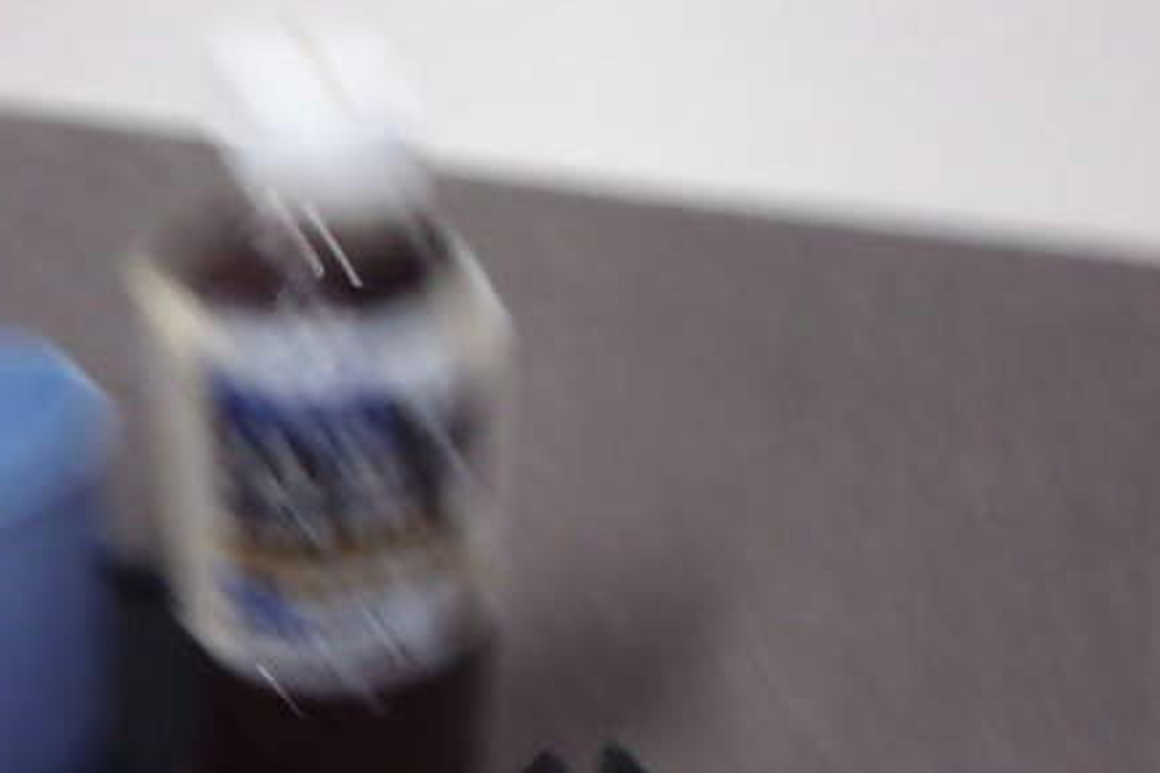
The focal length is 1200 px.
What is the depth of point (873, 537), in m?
0.44
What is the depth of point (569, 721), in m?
0.36
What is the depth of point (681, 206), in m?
0.70
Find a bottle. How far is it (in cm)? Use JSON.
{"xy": [326, 326], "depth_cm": 18.7}
